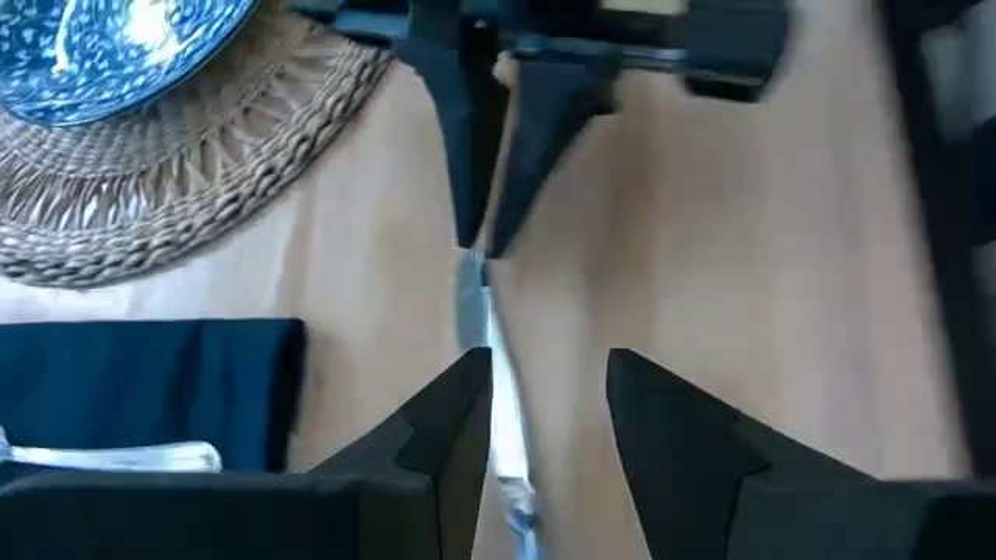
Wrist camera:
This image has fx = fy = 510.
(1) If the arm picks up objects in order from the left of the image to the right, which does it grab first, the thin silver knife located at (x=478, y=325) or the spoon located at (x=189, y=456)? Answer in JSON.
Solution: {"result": "the spoon"}
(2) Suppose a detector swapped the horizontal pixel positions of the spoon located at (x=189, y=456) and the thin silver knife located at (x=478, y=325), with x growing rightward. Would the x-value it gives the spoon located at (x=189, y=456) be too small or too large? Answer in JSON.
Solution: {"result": "too large"}
